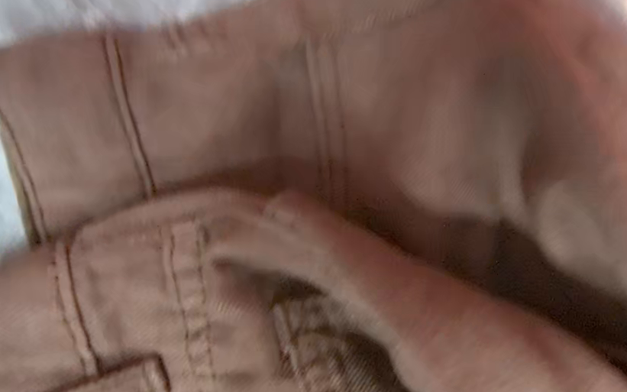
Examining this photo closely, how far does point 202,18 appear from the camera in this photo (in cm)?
18.9

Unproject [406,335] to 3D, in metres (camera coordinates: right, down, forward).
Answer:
(0.027, 0.036, 0.142)

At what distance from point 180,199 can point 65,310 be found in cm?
4.3

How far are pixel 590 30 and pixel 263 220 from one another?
15.5 cm

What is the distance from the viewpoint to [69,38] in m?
0.186

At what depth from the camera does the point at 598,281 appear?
0.571ft

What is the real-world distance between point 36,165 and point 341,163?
0.095 m

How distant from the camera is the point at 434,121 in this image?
182mm

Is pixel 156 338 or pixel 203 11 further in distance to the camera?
pixel 203 11

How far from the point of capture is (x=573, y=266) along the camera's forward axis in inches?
6.91

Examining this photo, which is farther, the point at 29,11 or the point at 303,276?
the point at 29,11

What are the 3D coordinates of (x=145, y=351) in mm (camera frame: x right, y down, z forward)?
(-47, 43, 167)

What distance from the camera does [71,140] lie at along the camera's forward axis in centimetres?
18.2

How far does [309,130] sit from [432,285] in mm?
69

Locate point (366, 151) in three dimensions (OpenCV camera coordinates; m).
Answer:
(0.020, -0.015, 0.185)

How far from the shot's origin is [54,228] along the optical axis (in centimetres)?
18.4

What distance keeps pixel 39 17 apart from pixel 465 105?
0.141 meters

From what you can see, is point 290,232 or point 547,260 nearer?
point 290,232

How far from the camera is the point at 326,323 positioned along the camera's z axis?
15.9 centimetres

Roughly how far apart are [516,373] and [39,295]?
0.452ft

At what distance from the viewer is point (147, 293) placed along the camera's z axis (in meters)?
0.166
